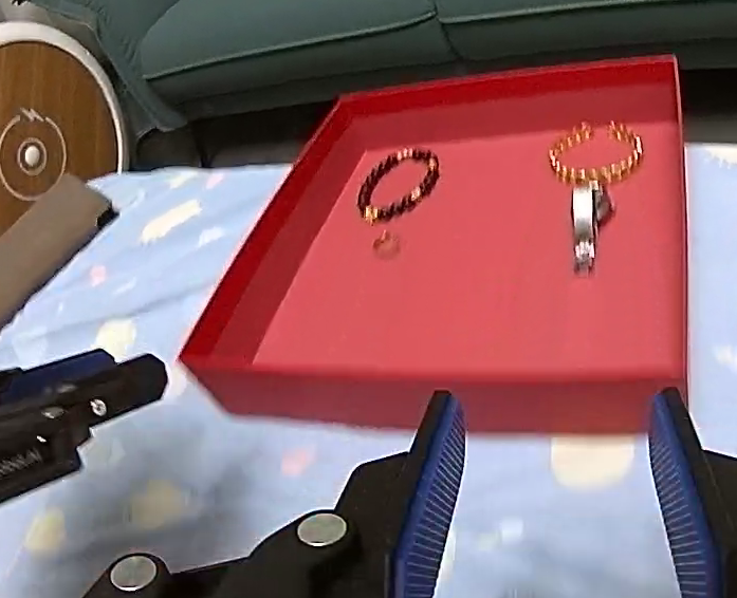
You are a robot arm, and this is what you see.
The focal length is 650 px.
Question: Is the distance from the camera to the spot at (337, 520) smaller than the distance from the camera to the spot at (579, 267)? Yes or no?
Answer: yes

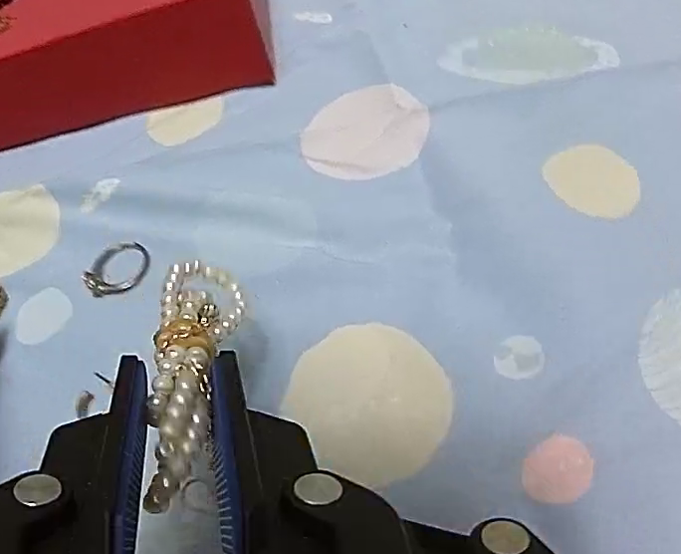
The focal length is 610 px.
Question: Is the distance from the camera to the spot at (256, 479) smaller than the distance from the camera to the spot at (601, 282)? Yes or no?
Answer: yes

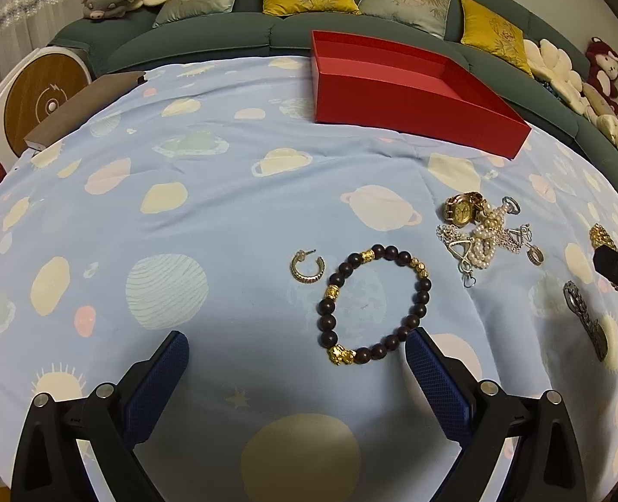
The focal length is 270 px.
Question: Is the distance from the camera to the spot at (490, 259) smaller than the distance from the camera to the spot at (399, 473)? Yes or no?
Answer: no

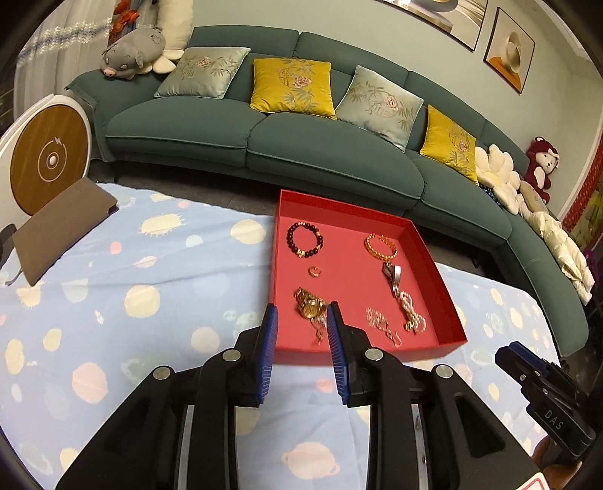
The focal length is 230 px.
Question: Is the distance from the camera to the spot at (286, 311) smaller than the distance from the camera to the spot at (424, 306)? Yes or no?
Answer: yes

